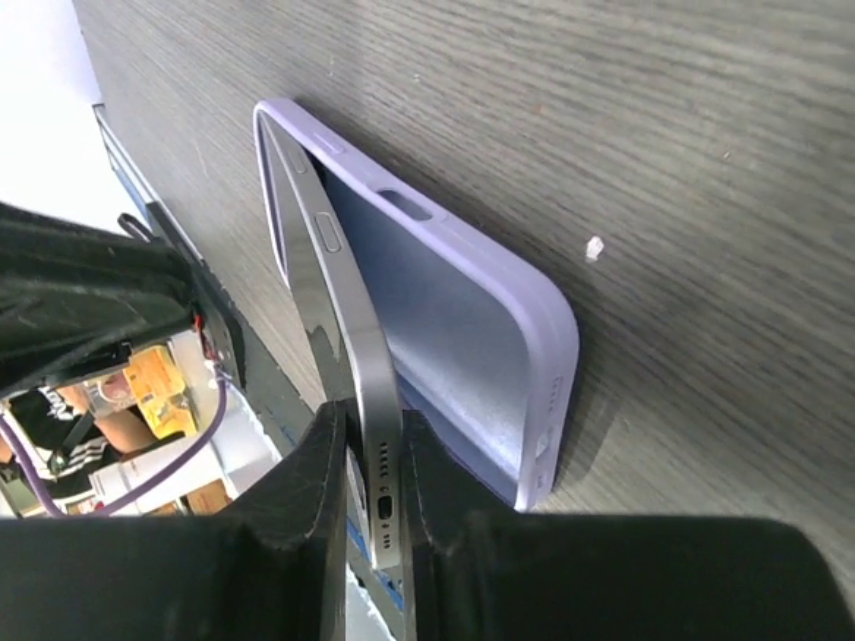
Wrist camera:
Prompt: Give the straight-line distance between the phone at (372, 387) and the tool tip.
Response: The distance from the fingertips to the phone at (372, 387) is 5.1 centimetres.

